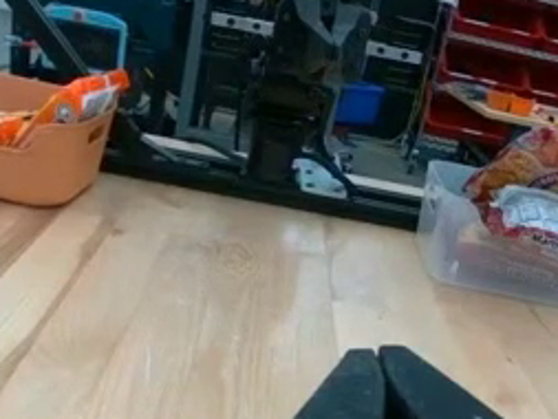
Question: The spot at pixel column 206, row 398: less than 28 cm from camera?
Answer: No

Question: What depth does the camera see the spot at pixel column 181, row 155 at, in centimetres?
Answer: 79.5 cm from the camera.

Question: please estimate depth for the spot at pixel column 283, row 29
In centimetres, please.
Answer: The camera is 56.6 cm from the spot at pixel column 283, row 29.

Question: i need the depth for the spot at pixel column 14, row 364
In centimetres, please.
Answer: Around 39.4 cm.

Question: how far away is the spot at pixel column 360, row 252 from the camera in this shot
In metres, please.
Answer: I'd say 0.664 m.

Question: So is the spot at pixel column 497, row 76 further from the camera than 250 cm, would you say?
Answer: Yes

